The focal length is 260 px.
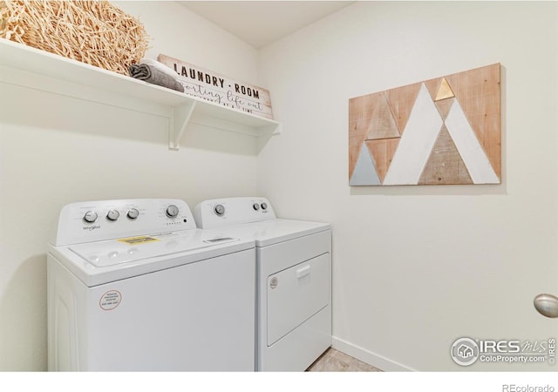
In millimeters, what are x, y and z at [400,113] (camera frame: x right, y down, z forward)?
(672, -455, 1422)

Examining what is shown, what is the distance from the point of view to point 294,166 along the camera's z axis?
1916mm

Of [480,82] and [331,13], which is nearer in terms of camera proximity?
[480,82]

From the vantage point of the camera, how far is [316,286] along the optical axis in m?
1.57

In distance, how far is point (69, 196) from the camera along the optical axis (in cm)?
125

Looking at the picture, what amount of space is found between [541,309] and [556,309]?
3 centimetres

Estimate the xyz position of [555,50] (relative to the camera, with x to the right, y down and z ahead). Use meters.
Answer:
(1.13, -0.60, 1.05)

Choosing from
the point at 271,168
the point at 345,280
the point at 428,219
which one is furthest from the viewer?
the point at 271,168

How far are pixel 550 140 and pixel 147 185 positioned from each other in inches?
77.3

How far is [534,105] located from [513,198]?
398 mm

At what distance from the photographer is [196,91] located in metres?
1.62

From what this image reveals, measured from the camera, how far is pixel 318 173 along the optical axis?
1786 mm

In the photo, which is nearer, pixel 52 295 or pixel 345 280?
pixel 52 295

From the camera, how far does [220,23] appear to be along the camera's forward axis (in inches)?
73.6

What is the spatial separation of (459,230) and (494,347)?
1.85ft

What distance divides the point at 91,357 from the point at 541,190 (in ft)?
5.72

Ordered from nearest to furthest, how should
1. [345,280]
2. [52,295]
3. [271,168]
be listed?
[52,295]
[345,280]
[271,168]

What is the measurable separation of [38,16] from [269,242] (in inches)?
53.1

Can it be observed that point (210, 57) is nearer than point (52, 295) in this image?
No

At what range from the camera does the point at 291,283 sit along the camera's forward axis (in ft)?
4.48

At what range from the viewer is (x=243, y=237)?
125 centimetres

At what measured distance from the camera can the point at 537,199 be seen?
109cm

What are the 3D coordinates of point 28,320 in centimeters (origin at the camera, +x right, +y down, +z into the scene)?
(-112, 55, 115)
